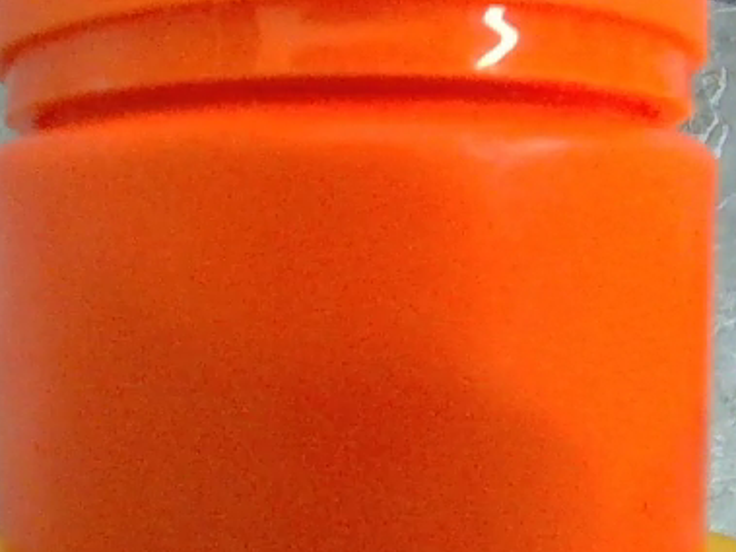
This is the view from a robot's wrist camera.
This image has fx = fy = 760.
measured depth of the orange bottle at (x=354, y=372) ... 4.7 centimetres.
the spot at (x=340, y=210) distance from lens ... 4.5 centimetres.
3D distance between the spot at (x=20, y=86) and the spot at (x=96, y=327) ... 2.1 centimetres.
